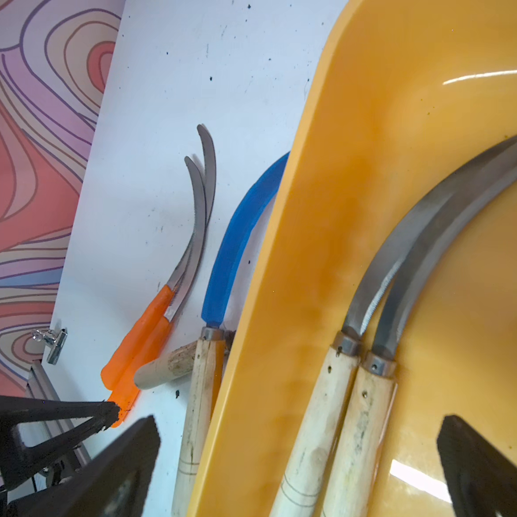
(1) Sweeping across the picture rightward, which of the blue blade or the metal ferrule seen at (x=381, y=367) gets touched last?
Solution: the metal ferrule
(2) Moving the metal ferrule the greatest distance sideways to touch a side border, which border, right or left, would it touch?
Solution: left
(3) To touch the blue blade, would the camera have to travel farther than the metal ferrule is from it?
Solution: yes
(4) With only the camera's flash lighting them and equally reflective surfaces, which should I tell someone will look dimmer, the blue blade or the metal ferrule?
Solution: the blue blade
